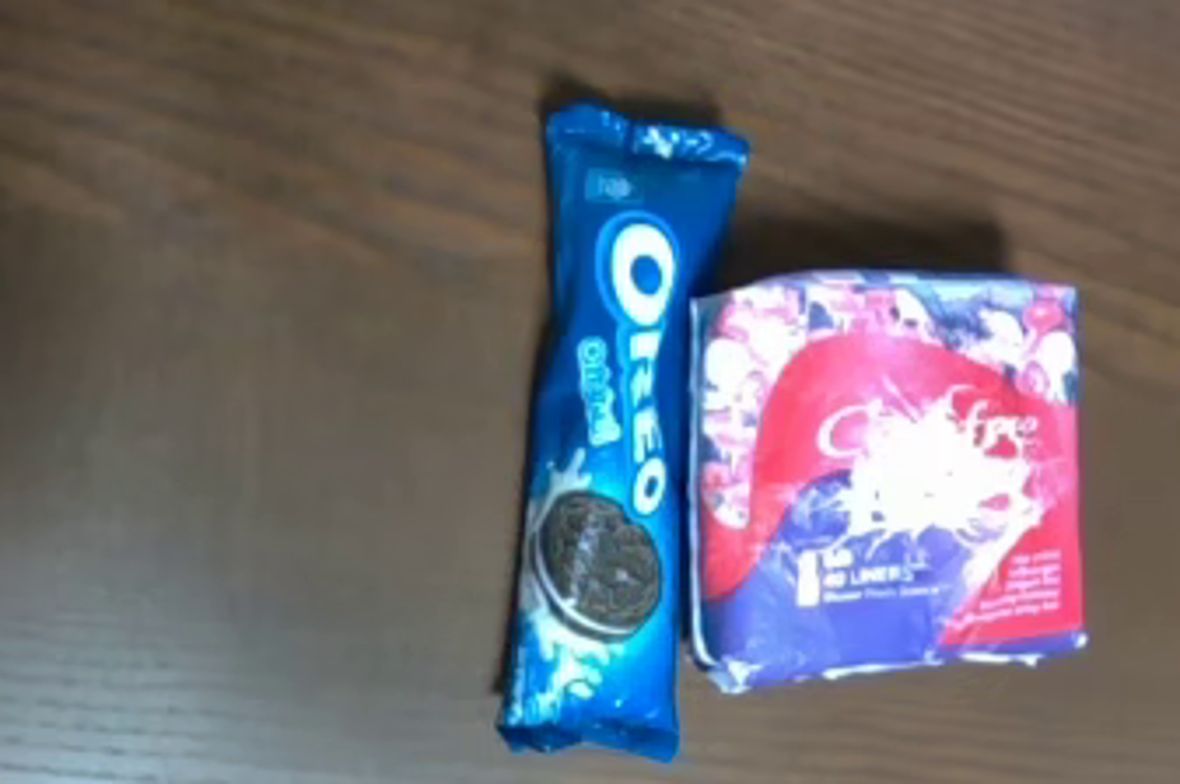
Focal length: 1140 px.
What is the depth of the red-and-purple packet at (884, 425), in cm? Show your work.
True size ≈ 11.9 cm
Opposite edges: (881, 276), (890, 668)
Apparent size = √((890 - 881)² + (668 - 276)²) = 392 px
Depth = focal length · true size / apparent size = 1140 · 11.9 / 392 = 34.6 cm
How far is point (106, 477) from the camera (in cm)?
32.2
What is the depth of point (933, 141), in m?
0.400
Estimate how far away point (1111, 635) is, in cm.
44.8
